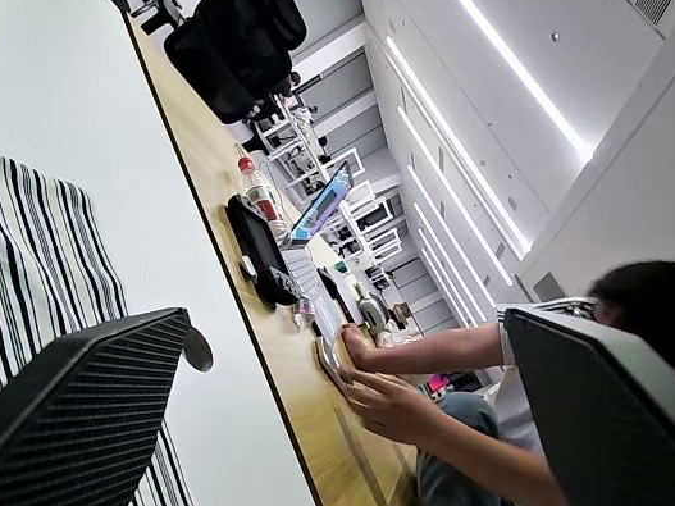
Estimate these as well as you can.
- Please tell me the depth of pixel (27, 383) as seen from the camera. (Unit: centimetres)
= 5.8
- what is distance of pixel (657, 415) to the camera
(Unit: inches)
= 2.0
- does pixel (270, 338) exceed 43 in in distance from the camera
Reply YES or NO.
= NO
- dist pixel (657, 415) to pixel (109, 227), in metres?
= 0.367
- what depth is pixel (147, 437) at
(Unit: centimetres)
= 8.2
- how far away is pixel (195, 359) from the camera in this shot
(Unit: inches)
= 13.0
